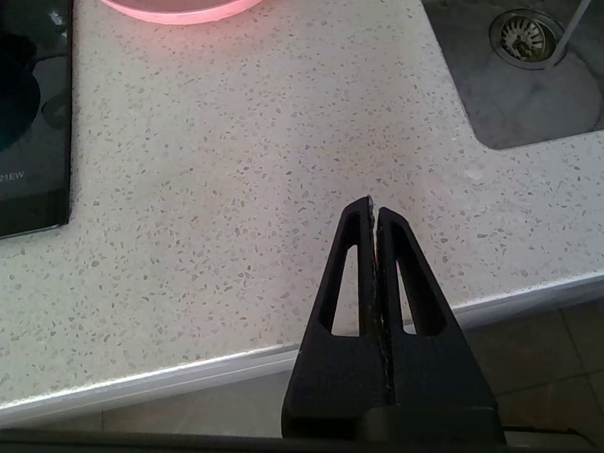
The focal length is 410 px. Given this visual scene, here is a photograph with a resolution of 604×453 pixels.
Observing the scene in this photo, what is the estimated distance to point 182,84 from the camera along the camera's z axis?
1.102ft

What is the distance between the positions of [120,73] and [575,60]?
1.240ft

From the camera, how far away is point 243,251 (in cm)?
27.4

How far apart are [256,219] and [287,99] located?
0.104 m

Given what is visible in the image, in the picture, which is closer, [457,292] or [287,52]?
[457,292]

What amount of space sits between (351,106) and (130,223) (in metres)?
0.182

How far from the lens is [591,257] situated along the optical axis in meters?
0.257

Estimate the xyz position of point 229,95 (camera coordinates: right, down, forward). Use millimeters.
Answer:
(-57, -103, 327)

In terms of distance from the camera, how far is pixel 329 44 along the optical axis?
338 mm

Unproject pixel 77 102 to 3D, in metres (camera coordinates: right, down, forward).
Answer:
(-0.180, -0.099, 0.340)

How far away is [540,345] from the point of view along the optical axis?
1.066 m

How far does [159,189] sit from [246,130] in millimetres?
77

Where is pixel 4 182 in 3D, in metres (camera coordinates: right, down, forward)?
(-0.214, -0.031, 0.307)

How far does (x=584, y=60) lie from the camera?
1.065 feet

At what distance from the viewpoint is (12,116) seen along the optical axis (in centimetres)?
33.2

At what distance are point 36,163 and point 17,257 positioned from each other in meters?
0.071

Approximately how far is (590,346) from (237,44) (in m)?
1.204

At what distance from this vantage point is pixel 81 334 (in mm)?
264

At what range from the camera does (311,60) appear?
0.333 metres

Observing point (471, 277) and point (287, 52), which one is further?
point (287, 52)
